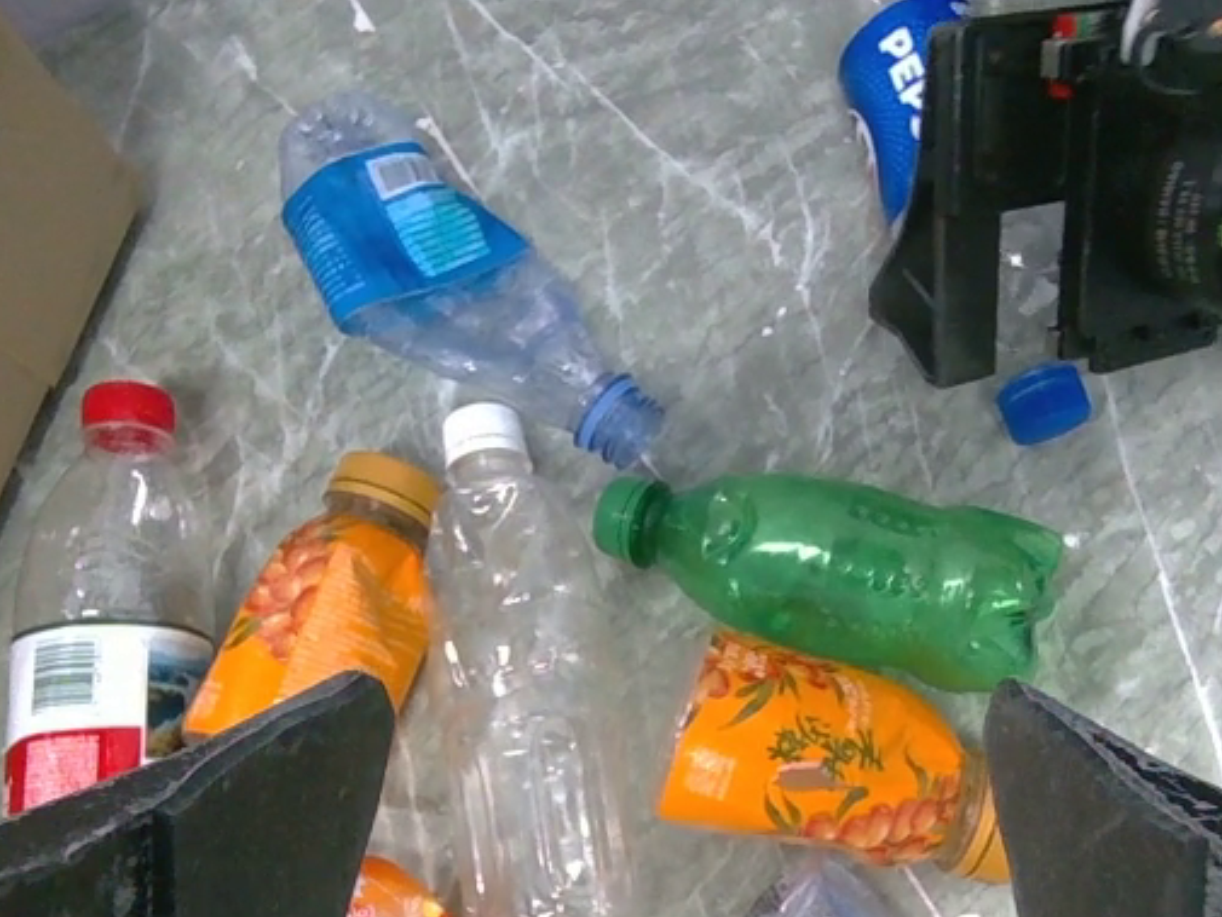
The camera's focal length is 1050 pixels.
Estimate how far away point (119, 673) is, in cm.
34.5
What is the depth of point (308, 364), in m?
0.440
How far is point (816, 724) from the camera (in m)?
0.308
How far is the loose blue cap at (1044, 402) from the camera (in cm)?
36.6
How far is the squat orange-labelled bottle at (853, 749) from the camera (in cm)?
31.7
